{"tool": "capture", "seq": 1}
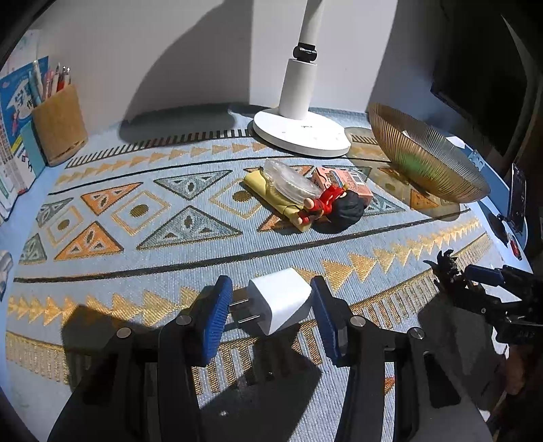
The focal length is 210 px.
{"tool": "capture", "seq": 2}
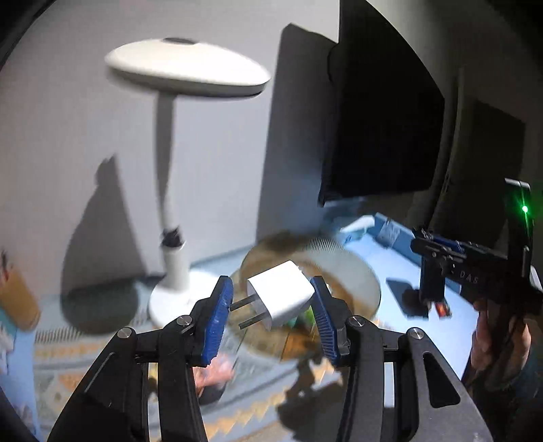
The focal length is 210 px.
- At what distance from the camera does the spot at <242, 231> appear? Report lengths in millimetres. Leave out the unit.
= 481
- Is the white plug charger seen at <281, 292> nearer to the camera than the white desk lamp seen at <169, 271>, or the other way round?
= white plug charger
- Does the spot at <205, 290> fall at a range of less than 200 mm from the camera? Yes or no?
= No.
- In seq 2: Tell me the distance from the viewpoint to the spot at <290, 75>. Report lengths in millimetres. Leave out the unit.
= 351
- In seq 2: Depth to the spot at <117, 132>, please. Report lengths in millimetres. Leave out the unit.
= 242
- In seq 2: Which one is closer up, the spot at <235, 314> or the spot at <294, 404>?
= spot at <294, 404>
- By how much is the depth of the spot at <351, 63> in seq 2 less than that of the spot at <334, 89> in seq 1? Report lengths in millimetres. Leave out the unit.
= 54
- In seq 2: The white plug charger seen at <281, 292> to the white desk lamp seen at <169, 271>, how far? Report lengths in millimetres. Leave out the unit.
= 292
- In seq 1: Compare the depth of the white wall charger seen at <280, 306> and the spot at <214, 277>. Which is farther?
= spot at <214, 277>
